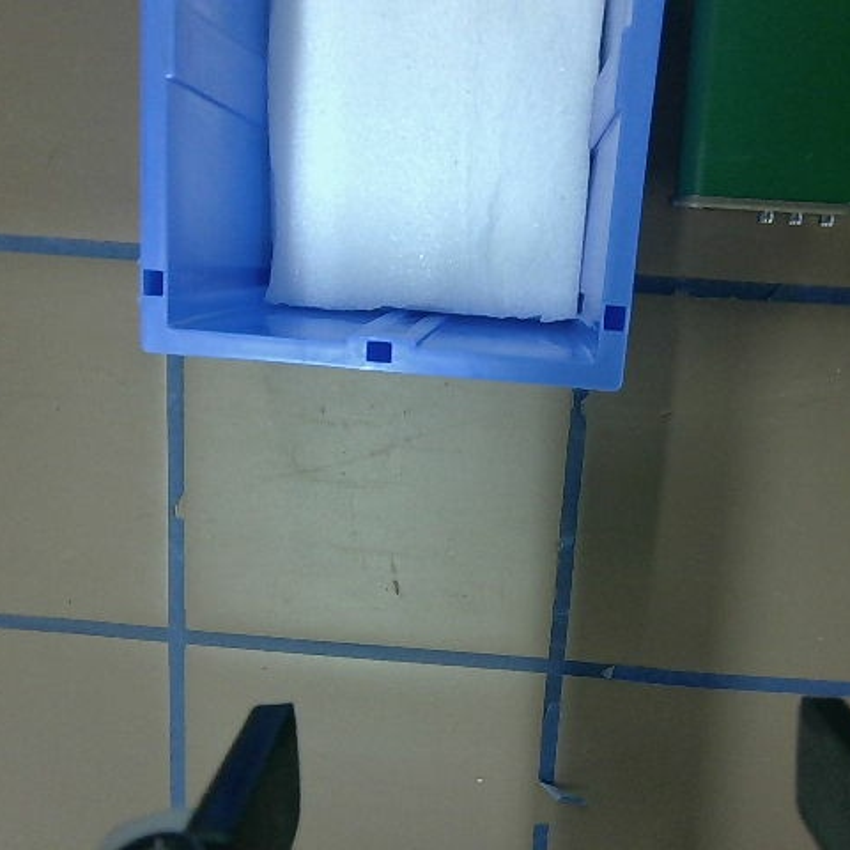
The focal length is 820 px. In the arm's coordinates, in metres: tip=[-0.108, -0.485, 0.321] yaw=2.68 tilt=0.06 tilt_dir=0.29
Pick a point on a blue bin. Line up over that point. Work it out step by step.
Blue bin: pixel (208, 185)
Going straight down, the gripper lands at: (525, 440)
Offset right in the picture ≈ -0.141 m
Offset up in the picture ≈ 0.136 m
Picture right, in the arm's axes = (cos(yaw), sin(yaw)) = (cos(2.68), sin(2.68)) = (-0.895, 0.445)
Picture up, in the arm's axes = (-sin(yaw), cos(yaw)) = (-0.445, -0.895)
Move = offset right * picture right + offset up * picture up = -0.141 * (-0.895, 0.445) + 0.136 * (-0.445, -0.895) = (0.066, -0.184) m
Goal = tip + move = (-0.108, -0.485) + (0.066, -0.184) = (-0.042, -0.669) m
Length of the move = sqrt(0.066^2 + (-0.184)^2) = 0.195 m
Lined up to begin with (within 0.02 m)? 0.195 >= 0.02, so no
